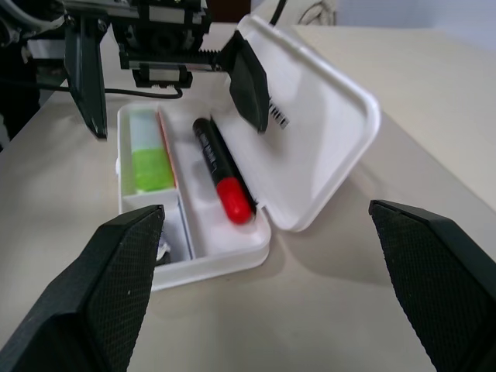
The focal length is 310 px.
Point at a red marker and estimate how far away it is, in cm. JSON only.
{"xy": [221, 167], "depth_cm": 23.6}
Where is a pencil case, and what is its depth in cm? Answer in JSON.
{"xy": [208, 221], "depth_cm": 21.7}
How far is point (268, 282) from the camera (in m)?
0.19
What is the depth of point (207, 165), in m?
0.25
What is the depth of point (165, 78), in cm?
20.9
